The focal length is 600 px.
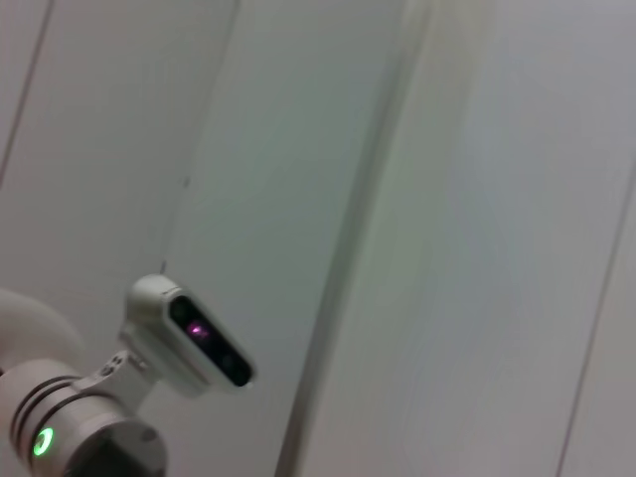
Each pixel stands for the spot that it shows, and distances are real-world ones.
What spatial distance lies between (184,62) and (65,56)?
257 mm

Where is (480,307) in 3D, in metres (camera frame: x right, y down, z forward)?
(0.202, 0.086, 0.782)

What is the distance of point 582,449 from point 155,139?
1085 millimetres

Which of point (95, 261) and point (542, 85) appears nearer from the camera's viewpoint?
point (542, 85)

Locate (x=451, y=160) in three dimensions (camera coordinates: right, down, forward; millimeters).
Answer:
(202, -128, 957)

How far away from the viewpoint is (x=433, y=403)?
831mm

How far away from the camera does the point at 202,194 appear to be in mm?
1343

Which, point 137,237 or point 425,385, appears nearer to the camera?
point 425,385

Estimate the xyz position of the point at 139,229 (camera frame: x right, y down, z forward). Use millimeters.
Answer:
(-419, -27, 1370)

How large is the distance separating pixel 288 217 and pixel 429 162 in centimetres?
41.1

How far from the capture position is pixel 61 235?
1362 mm

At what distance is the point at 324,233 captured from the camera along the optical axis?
133.9 centimetres

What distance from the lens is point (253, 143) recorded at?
4.371ft

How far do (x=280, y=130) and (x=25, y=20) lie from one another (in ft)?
1.960

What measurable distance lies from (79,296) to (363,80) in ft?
2.624

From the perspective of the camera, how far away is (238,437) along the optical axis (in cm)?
138.2

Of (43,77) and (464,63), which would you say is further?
(43,77)

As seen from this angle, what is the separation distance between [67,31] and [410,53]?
0.745 m

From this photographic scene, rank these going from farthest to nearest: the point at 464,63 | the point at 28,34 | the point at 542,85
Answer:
the point at 28,34 → the point at 464,63 → the point at 542,85

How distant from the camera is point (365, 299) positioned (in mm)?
1147

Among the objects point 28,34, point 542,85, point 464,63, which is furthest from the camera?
point 28,34

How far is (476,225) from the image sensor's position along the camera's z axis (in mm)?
839

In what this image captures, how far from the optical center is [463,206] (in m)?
0.884
